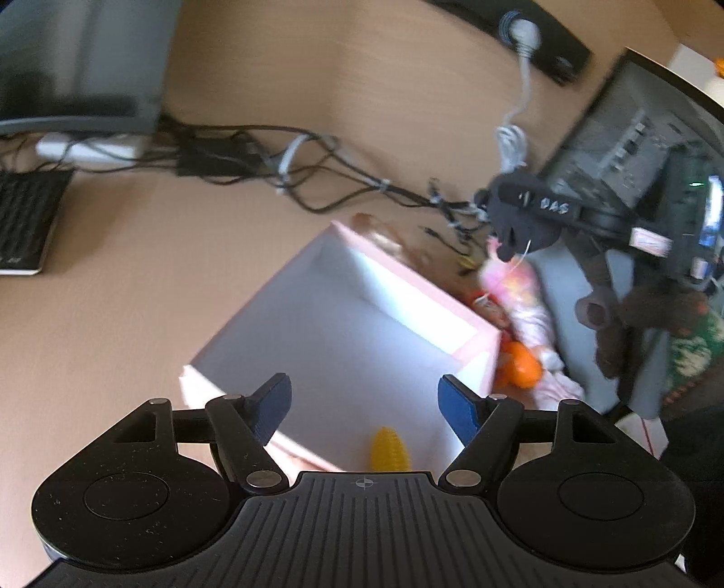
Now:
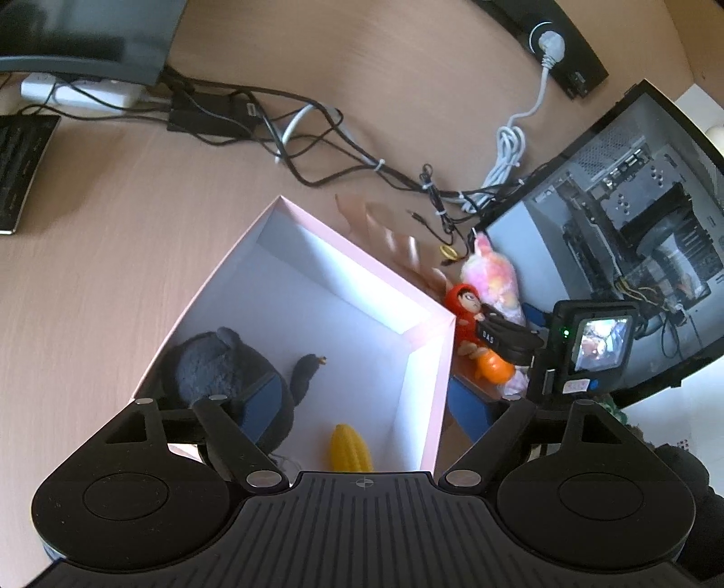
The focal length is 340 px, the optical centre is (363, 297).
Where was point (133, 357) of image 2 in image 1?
[147, 378]
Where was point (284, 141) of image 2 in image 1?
[283, 173]
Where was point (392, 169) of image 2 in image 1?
[398, 188]
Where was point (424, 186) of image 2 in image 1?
[433, 200]
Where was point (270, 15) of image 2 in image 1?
[254, 56]
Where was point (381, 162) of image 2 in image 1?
[386, 182]
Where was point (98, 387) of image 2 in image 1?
[115, 406]
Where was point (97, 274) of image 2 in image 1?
[115, 306]
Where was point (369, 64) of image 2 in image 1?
[356, 88]
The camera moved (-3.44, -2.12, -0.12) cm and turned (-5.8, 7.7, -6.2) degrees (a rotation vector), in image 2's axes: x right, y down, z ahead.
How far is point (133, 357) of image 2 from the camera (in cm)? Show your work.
In image 1: (147, 378)
Lens distortion: too large to triangulate
Depth by eye ~ 19.9 cm
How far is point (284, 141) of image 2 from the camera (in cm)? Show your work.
In image 1: (283, 173)
Lens distortion: too large to triangulate
Depth by eye ~ 33.5 cm
